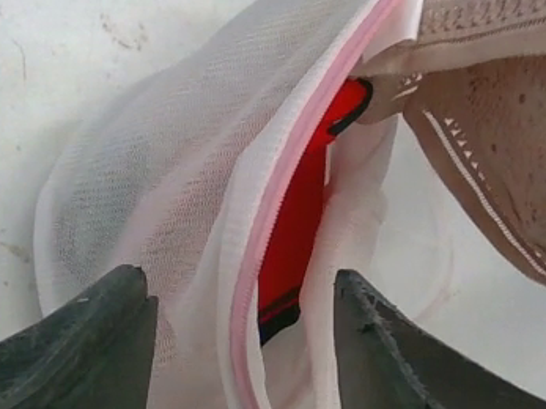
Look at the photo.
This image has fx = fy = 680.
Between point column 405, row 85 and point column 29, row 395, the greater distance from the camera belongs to point column 405, row 85.
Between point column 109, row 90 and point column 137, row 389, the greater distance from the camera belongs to point column 109, row 90.
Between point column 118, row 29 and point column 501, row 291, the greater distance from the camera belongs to point column 501, row 291.
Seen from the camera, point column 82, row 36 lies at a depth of 315 millimeters.
